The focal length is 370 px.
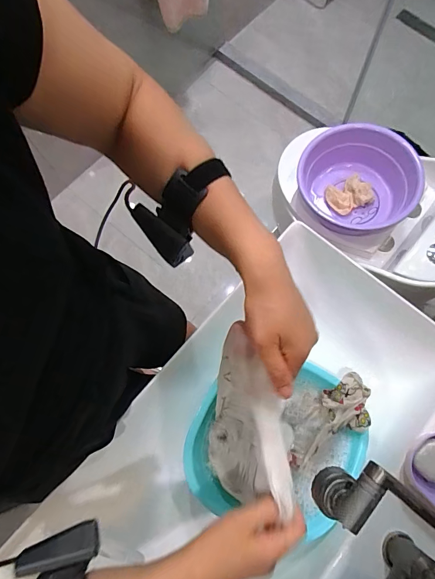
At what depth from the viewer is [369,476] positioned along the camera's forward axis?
330 millimetres

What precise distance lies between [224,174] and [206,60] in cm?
153.4

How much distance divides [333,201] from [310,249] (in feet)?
1.47

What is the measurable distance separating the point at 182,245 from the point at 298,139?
91.1cm

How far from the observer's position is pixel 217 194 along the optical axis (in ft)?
1.15

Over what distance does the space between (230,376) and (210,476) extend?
22.4 centimetres

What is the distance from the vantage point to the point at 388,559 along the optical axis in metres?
0.47

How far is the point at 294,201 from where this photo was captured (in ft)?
3.41

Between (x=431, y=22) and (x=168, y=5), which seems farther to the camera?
(x=431, y=22)

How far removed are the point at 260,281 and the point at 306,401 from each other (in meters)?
0.35

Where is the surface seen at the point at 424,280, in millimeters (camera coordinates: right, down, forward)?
(525, -21, 892)

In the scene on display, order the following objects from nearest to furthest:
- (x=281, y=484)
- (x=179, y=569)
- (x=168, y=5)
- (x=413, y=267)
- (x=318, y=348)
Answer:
(x=179, y=569) < (x=281, y=484) < (x=318, y=348) < (x=413, y=267) < (x=168, y=5)

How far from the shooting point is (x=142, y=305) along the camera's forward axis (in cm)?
62.6

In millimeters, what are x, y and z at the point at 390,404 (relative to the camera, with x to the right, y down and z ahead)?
(321, 215, 646)

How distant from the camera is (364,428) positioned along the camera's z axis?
1.888 feet

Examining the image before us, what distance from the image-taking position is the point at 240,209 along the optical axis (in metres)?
0.36

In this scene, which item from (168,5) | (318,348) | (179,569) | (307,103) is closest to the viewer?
(179,569)

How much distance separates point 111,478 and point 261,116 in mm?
1524

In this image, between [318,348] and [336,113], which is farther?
[336,113]

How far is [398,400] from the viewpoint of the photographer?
0.64 meters

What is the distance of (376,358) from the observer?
66.6 cm

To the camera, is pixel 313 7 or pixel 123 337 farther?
pixel 313 7

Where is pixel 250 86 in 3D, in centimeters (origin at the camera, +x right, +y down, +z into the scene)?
(14.9, -88.1, 163.9)
